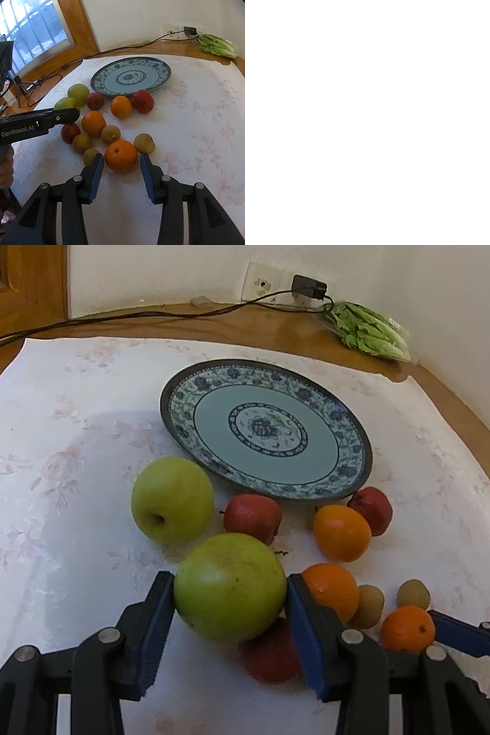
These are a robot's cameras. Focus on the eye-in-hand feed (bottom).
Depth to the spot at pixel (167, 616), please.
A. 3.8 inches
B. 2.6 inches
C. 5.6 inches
A
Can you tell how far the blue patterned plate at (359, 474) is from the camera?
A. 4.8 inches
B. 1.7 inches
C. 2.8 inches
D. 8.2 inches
D
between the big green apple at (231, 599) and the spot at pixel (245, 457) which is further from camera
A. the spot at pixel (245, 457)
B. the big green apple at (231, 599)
A
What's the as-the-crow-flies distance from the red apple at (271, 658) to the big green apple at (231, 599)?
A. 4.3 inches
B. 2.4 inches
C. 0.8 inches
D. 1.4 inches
D
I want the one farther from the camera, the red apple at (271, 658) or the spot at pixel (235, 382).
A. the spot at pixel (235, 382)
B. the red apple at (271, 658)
A
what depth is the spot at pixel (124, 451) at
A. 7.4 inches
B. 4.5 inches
A
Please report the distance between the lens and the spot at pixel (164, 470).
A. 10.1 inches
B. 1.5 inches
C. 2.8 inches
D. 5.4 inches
D
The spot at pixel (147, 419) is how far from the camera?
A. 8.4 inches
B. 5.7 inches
A
